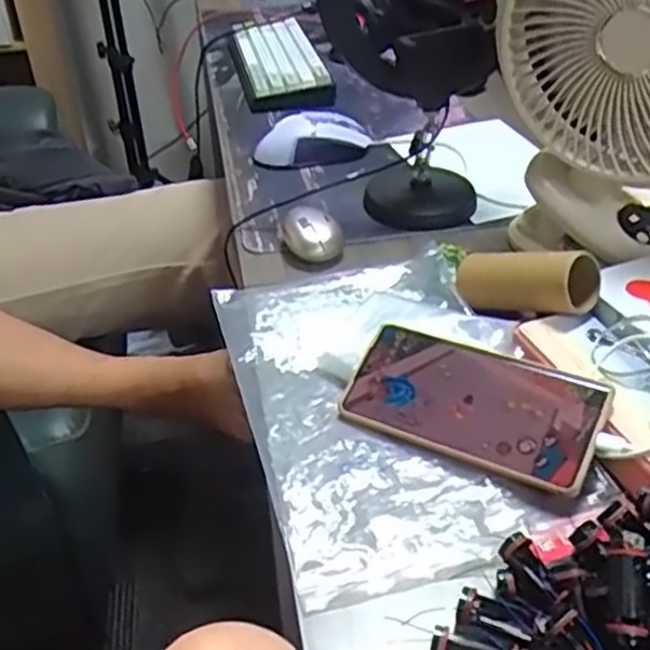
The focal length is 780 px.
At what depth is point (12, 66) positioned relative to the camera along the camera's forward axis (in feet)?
5.733

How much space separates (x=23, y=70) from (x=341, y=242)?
137.4cm

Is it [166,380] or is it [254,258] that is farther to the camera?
[166,380]

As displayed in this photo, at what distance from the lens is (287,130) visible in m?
0.845

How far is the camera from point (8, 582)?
97.3cm

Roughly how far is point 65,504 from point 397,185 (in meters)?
0.625

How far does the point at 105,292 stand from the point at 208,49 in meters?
0.420

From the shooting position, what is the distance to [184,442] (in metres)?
1.466

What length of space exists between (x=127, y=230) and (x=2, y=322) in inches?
10.70

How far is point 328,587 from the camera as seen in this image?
0.417m

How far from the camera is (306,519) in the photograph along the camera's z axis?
17.86 inches

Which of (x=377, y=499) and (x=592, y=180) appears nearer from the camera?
(x=377, y=499)

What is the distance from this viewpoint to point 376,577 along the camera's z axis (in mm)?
422

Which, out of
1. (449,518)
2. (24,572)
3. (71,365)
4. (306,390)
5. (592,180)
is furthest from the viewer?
(24,572)

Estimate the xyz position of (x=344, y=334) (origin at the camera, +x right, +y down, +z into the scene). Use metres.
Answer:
(0.015, 0.007, 0.570)

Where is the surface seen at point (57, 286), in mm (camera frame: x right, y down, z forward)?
(-370, -53, 1081)

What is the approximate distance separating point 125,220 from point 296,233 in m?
0.443

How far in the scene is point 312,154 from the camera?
835mm

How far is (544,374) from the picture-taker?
489 millimetres

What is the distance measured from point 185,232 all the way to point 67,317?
0.728 feet

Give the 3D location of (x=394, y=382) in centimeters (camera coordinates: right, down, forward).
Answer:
(4.7, 3.9, 52.0)

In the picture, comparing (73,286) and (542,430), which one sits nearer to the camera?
(542,430)

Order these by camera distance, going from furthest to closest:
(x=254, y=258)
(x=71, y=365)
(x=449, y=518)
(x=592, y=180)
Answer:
(x=71, y=365) → (x=254, y=258) → (x=592, y=180) → (x=449, y=518)
